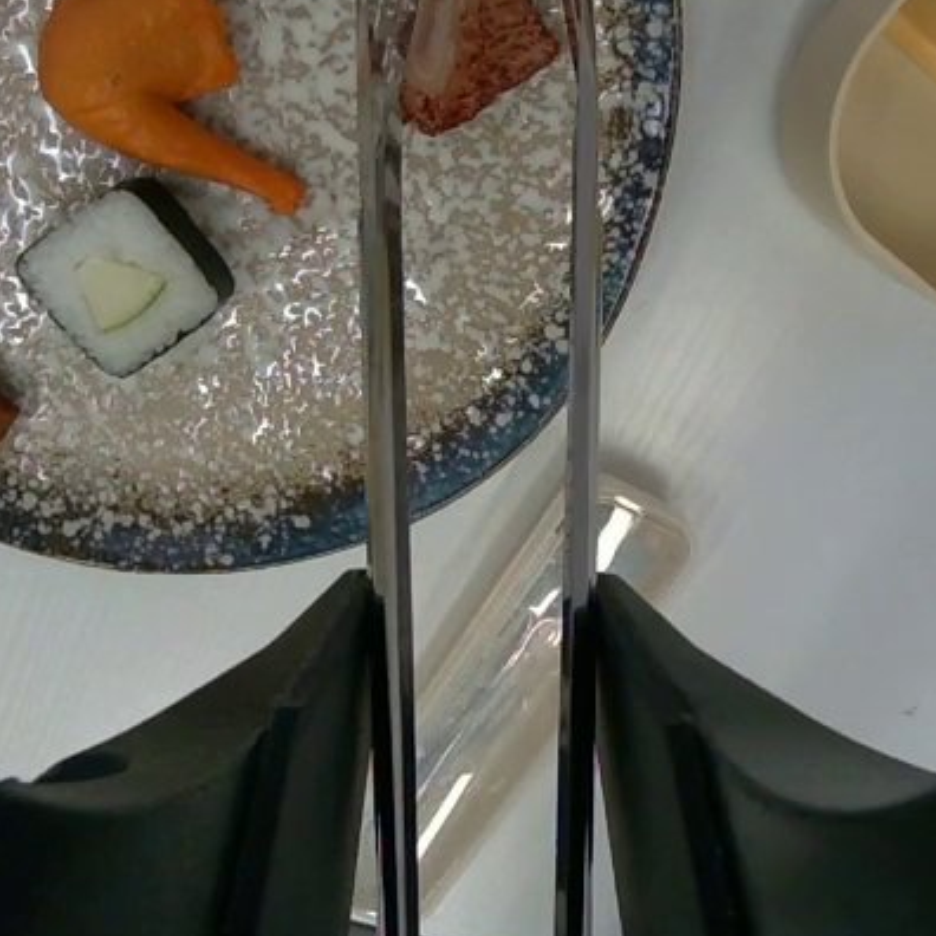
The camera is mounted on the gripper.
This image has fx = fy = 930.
To fit around the sushi roll seen at (128, 277), the fingers should spread 43 millimeters.
The z-distance from the camera to the sushi roll seen at (128, 277) is 239 millimeters.
The z-distance from the camera to the plate seen at (211, 462) is 288 millimeters.
